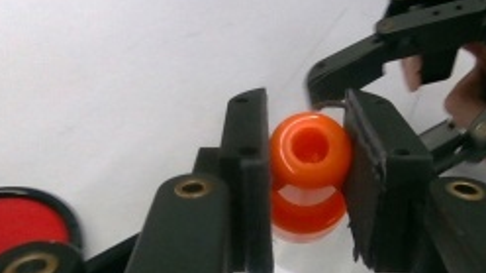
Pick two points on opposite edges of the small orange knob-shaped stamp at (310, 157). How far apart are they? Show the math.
Actual span ≈ 3.2 cm
Edges: (310, 112), (310, 240)
Span in pixels = 240 − 112 = 128 px
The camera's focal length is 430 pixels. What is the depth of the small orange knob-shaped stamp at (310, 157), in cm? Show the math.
Distance = focal length × actual span ÷ span in pixels = 430 × 3.2 ÷ 128 = 10.8 cm
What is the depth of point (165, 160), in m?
0.24
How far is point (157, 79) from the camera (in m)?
0.29
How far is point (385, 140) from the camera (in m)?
0.09
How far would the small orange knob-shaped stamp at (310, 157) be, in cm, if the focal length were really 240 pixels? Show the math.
Distance = focal length × actual span ÷ span in pixels = 240 × 3.2 ÷ 128 = 6.0 cm
